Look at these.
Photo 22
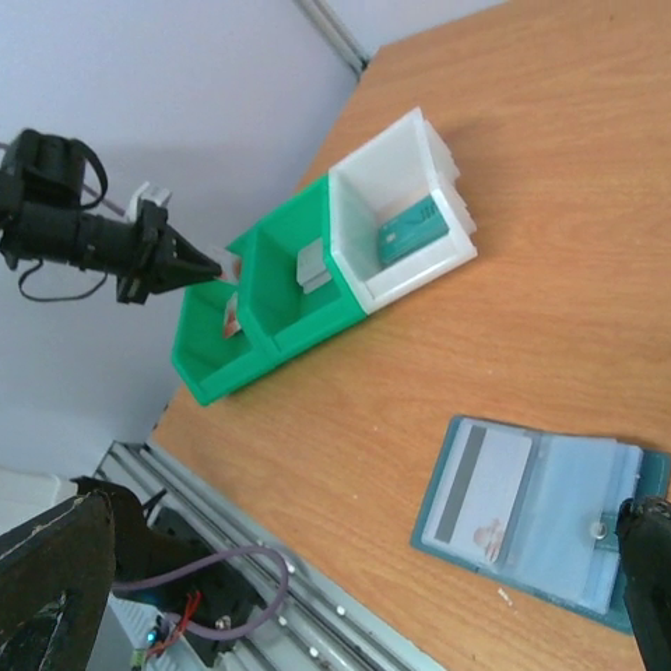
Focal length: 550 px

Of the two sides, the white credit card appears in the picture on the right.
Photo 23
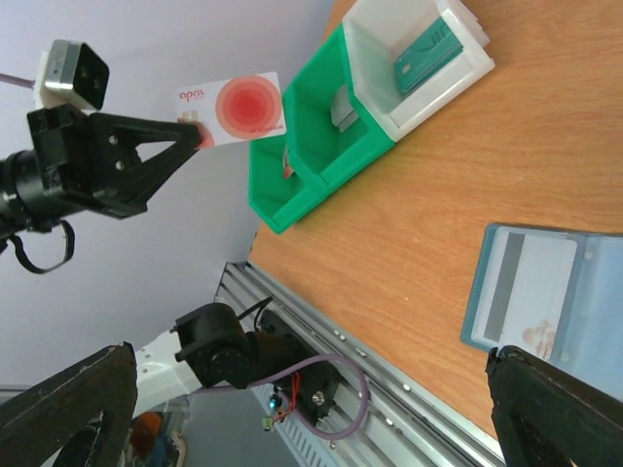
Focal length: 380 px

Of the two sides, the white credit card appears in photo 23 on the right.
